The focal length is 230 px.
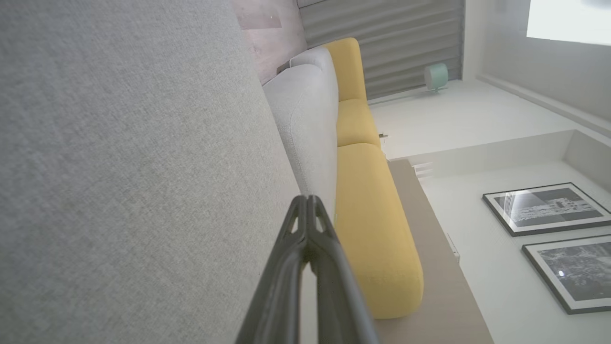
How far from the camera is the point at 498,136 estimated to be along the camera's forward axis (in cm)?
188.2

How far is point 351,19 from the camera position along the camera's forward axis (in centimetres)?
312.5

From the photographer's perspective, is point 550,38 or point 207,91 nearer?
point 207,91

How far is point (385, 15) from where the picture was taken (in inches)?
120.17

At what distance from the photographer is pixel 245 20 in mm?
1282

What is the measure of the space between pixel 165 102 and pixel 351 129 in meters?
1.88

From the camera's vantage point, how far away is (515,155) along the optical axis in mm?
1832

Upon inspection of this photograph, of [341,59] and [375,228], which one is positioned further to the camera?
[341,59]

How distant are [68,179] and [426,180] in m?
2.22

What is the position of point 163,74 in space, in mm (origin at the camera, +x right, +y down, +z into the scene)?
(-104, -79, 167)

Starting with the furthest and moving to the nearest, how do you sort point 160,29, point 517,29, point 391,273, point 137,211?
point 517,29
point 391,273
point 160,29
point 137,211

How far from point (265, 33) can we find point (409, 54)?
2580mm

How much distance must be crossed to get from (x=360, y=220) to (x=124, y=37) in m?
1.02

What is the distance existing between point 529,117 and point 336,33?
2508 mm

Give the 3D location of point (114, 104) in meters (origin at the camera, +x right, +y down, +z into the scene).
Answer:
(-0.110, -0.045, 0.130)

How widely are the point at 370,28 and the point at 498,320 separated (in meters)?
3.49

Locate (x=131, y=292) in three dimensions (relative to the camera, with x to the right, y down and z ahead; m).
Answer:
(-0.097, 0.061, 0.126)

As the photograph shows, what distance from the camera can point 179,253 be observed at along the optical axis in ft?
0.52

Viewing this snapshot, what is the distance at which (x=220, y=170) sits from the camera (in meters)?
0.21

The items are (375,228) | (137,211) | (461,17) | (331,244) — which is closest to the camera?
(331,244)

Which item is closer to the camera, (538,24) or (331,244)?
(331,244)

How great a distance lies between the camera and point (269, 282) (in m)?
0.06

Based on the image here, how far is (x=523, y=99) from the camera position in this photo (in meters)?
2.36
